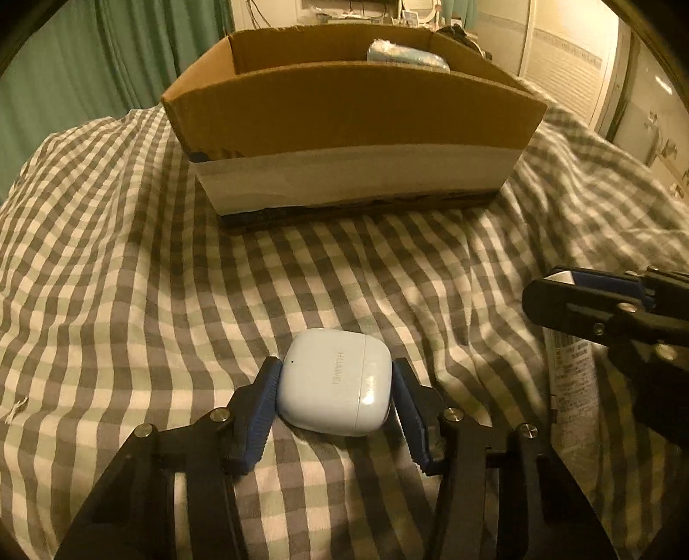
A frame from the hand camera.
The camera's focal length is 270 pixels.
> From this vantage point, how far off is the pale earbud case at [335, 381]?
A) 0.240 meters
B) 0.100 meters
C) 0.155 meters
B
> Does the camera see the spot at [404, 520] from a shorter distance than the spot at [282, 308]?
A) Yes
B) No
A
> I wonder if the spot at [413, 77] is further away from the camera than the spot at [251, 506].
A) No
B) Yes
B
